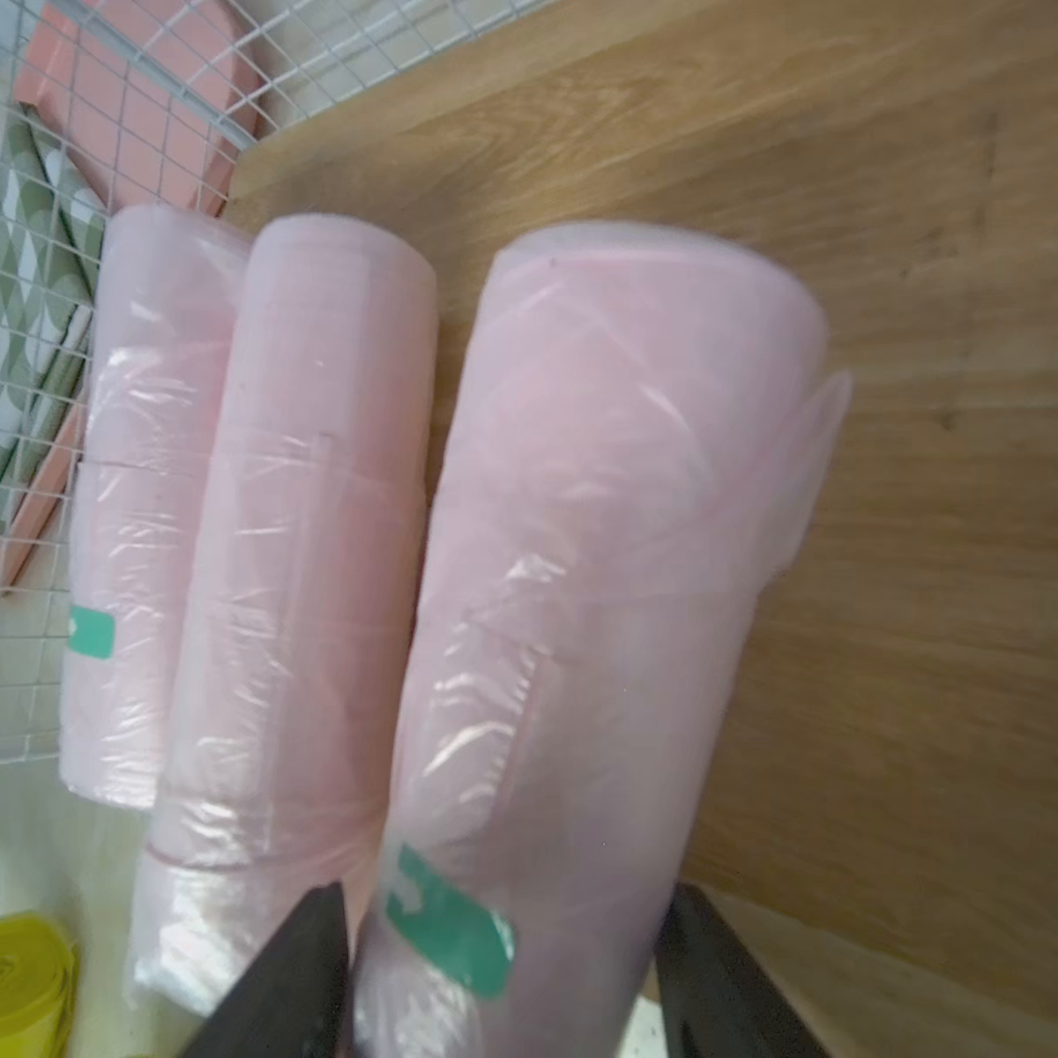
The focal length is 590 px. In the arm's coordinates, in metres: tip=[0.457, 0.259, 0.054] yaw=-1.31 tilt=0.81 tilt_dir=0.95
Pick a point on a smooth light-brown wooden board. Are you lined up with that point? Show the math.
Smooth light-brown wooden board: at (1046, 549)
Going straight down, the gripper lands at: (509, 901)
Error right in the picture ~ 0.074 m
Error up in the picture ~ 0.051 m
Picture right, in the arm's axes = (cos(yaw), sin(yaw)) = (cos(-1.31), sin(-1.31)) = (0.258, -0.966)
Picture up, in the arm's axes = (-sin(yaw), cos(yaw)) = (0.966, 0.258)
Move = error right * picture right + error up * picture up = 0.074 * (0.258, -0.966) + 0.051 * (0.966, 0.258) = (0.068, -0.058) m
New position = tip + move = (0.457, 0.259) + (0.068, -0.058) = (0.525, 0.201) m
Distance to move = sqrt(0.068**2 + (-0.058)**2) = 0.089 m
Lined up (within 0.02 m)? 0.089 >= 0.02, so no
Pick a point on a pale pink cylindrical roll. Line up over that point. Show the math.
Pale pink cylindrical roll: at (595, 549)
Going straight down, the gripper lands at: (509, 901)
Error right in the picture ~ 0.024 m
Error up in the picture ~ 0.050 m
Picture right, in the arm's axes = (cos(yaw), sin(yaw)) = (cos(-1.31), sin(-1.31)) = (0.258, -0.966)
Picture up, in the arm's axes = (-sin(yaw), cos(yaw)) = (0.966, 0.258)
Move = error right * picture right + error up * picture up = 0.024 * (0.258, -0.966) + 0.050 * (0.966, 0.258) = (0.054, -0.010) m
New position = tip + move = (0.457, 0.259) + (0.054, -0.010) = (0.511, 0.249) m
Distance to move = sqrt(0.054**2 + (-0.010)**2) = 0.055 m
Already lined up (within 0.02 m)? 0.055 >= 0.02, so no
